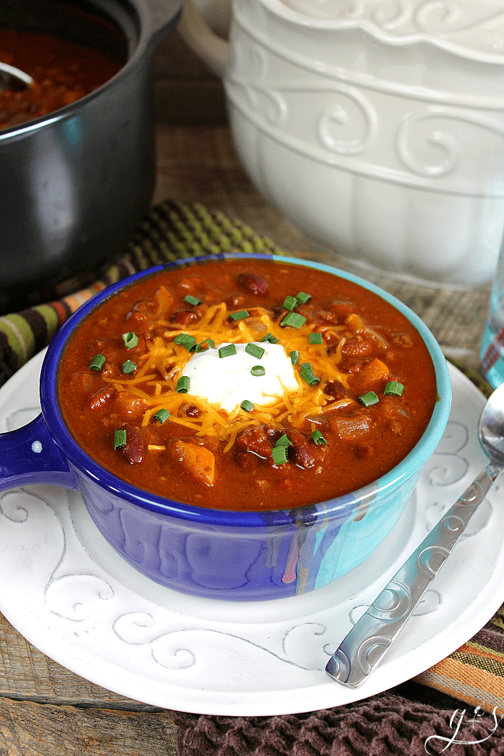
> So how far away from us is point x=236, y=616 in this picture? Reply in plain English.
35.9 centimetres or so.
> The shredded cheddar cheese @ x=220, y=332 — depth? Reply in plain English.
Somewhere near 39.3 centimetres.
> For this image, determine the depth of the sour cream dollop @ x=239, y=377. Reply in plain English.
It's about 37.2 centimetres away.
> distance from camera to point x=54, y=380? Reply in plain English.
Depth: 37.0 centimetres.
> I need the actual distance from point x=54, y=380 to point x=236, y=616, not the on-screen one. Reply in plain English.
Looks like 9.4 centimetres.
